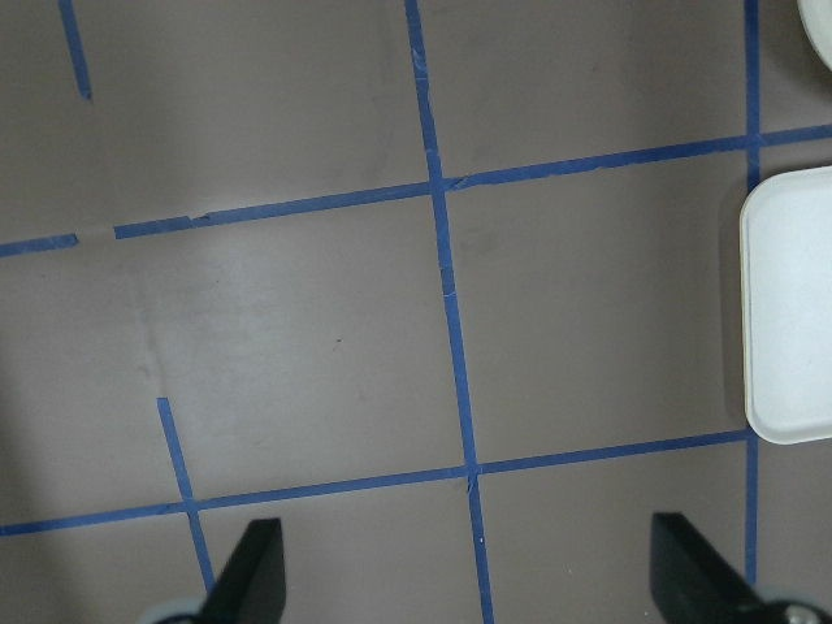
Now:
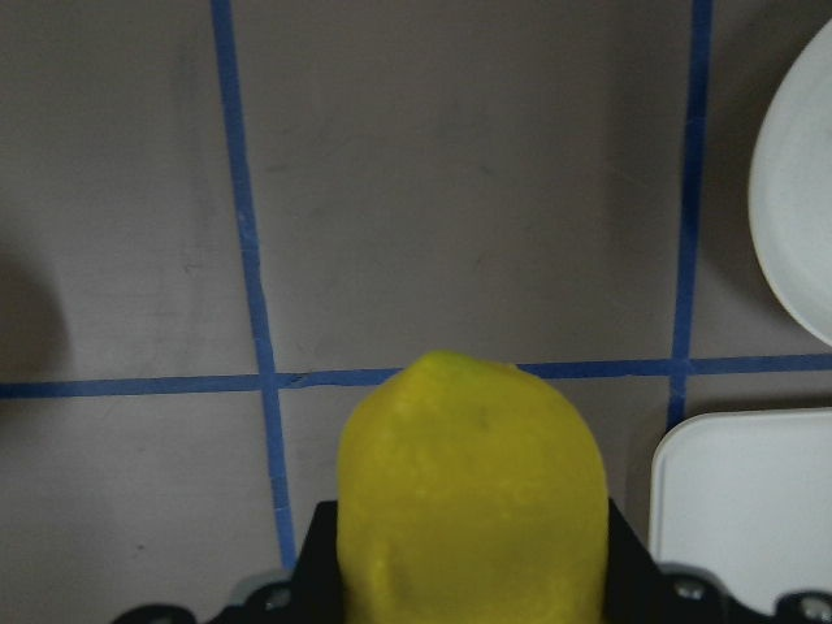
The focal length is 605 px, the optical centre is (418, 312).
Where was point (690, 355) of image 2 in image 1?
[761, 130]
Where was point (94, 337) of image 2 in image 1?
[304, 163]
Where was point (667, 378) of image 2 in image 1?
[744, 152]
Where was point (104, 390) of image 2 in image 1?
[313, 206]
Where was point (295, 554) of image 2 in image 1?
[461, 333]
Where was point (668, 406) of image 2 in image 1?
[747, 174]
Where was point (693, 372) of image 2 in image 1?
[764, 144]
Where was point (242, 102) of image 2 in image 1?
out of view
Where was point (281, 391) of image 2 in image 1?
[447, 193]
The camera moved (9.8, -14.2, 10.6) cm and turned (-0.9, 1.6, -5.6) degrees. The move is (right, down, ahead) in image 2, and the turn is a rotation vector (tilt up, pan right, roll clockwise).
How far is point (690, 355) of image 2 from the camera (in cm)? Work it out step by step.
Same point in image 1: (761, 130)
Lens distortion: small
Corrected for the turn = (761, 130) rotated by (0.9, -1.6, 5.6) degrees = (757, 156)
Shift in y = 156 - 355 = -199 px
Pixels from centre = 156 - 312 = -156 px
Depth = (focal length * move down - pixels from centre * move ahead) / shift = (605 * (-14.2) - (-156) * 10.6) / (-199) = (-8591 - (-1653.6)) / (-199) = -6937.4 / (-199) = 34.9 cm
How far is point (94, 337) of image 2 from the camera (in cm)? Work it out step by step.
Same point in image 1: (304, 163)
Lens distortion: small
Corrected for the turn = (304, 163) rotated by (0.9, -1.6, 5.6) degrees = (302, 141)
Shift in x = 302 - 94 = 208 px
Pixels from centre = 302 - 418 = -116 px
Depth = (focal length * move right - pixels from centre * move ahead) / shift = (605 * 9.8 - (-116) * 10.6) / 208 = (5929 - (-1229.6)) / 208 = 7158.6 / 208 = 34.4 cm
